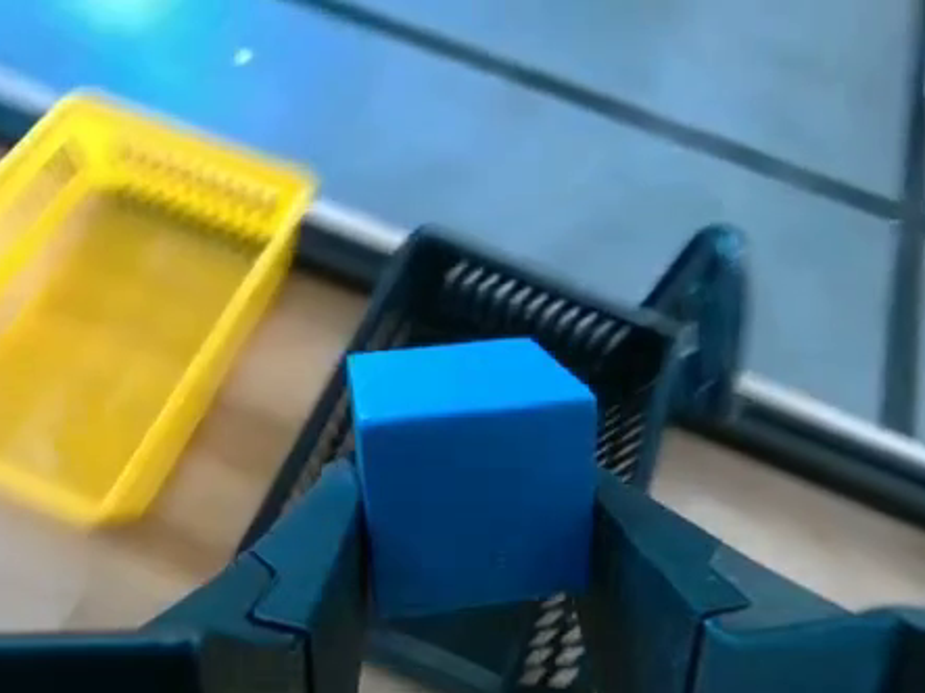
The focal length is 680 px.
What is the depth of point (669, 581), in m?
0.068
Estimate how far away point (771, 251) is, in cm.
121.2
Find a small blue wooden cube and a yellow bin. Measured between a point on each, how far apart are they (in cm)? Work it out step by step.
Small blue wooden cube: pixel (475, 416), depth ~ 8.3 cm
Yellow bin: pixel (28, 362), depth ~ 28.1 cm
Difference across the image ~ 16.5 cm
Depth difference = 28.1 - 8.3 = 19.8 cm
Distance = sqrt(difference across the image**2 + depth difference**2) = sqrt(16.5**2 + 19.8**2) = 25.8 cm
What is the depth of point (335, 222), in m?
0.307
